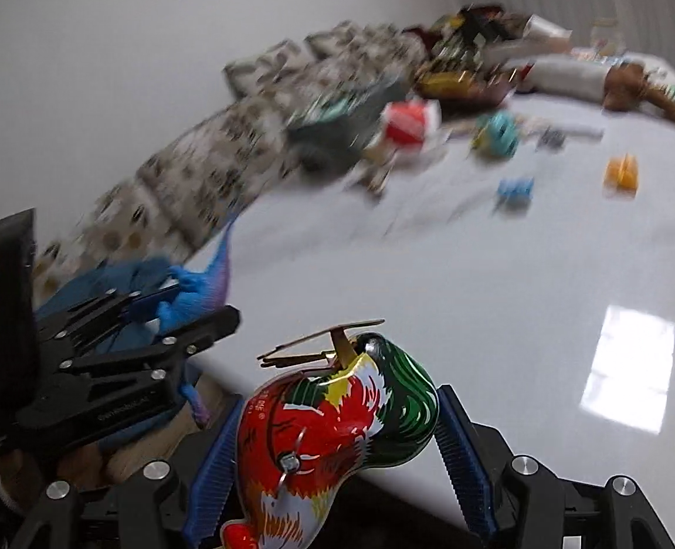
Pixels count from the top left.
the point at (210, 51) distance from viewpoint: 62.3 in
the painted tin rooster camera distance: 3.3 in
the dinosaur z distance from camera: 8.2 in
